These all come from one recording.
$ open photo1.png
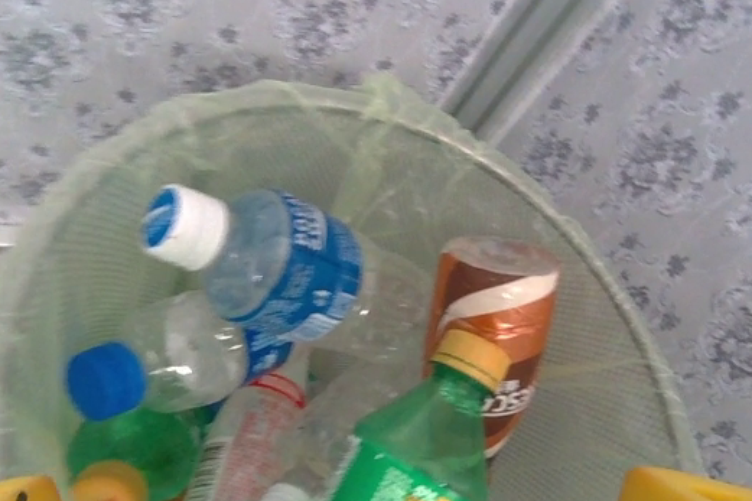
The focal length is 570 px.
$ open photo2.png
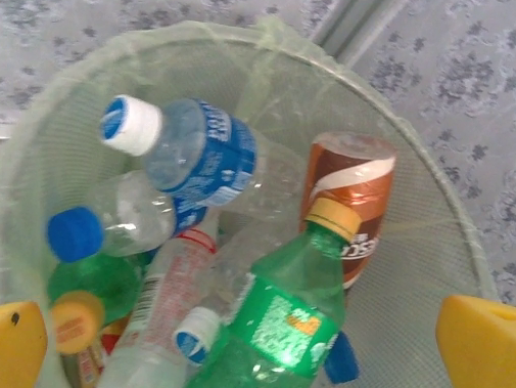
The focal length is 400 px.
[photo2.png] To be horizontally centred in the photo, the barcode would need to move right.
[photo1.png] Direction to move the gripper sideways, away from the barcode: right.
